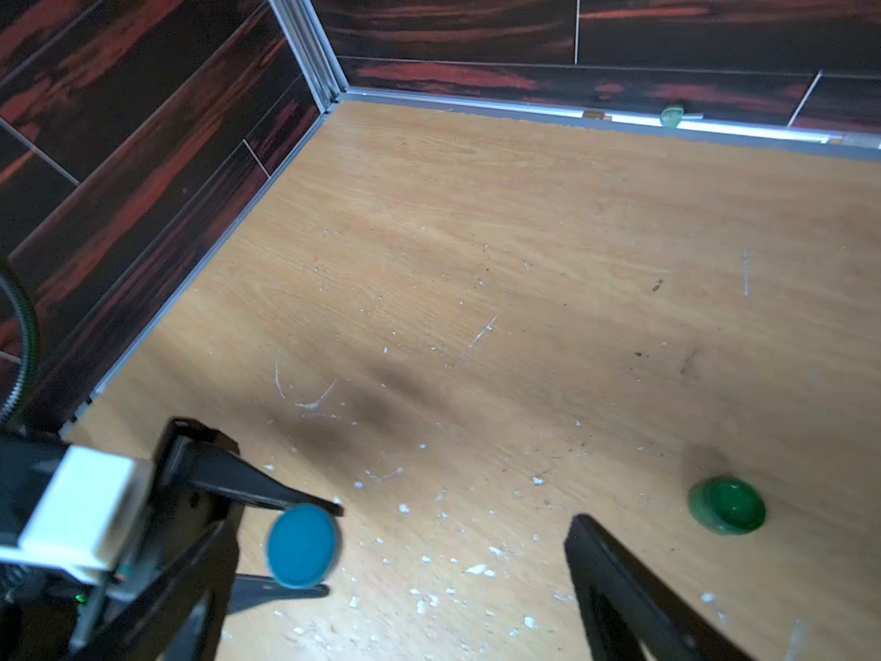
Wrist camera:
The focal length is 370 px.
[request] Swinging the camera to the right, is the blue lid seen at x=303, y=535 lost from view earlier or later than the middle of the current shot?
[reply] Earlier.
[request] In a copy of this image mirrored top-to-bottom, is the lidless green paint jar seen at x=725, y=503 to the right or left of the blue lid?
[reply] Right.
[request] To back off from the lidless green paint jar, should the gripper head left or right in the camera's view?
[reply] Left.
